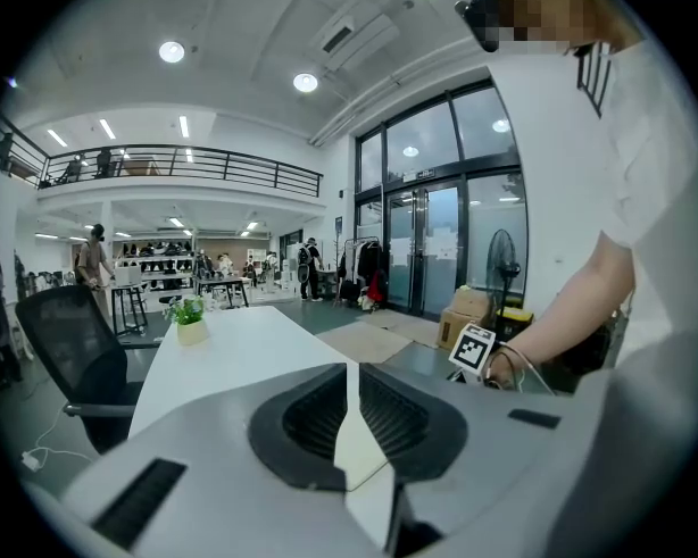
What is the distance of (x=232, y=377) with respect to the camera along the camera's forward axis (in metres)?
0.386

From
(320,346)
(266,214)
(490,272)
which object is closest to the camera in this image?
(320,346)

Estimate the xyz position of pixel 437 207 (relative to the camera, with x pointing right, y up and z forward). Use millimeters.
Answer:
(1593, 1297, 2764)

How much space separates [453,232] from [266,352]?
3.097m

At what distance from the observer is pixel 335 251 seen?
4447 mm

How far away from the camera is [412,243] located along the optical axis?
10.492 ft

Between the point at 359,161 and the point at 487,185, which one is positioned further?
the point at 359,161

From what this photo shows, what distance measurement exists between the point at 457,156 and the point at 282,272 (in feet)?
20.074

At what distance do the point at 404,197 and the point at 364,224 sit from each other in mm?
1211

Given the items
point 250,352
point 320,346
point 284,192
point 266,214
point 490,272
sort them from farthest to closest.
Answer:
1. point 266,214
2. point 284,192
3. point 490,272
4. point 320,346
5. point 250,352

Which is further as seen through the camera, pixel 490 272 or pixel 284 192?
pixel 284 192

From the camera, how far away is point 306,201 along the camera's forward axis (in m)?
4.508

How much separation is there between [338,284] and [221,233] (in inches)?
229.59

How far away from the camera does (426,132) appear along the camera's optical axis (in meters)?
2.656

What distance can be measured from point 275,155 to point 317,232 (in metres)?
2.569

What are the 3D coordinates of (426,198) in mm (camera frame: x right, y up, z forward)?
(1462, 1518, 2876)

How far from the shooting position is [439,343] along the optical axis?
6.852 ft

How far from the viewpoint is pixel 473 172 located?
7.100 feet

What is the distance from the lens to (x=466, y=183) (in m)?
2.298

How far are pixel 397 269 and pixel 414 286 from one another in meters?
0.515

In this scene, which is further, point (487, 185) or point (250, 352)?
point (487, 185)

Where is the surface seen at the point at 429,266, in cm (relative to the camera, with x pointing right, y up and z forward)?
(149.8, 23.3, 302.3)

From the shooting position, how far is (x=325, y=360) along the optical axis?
1.741 ft
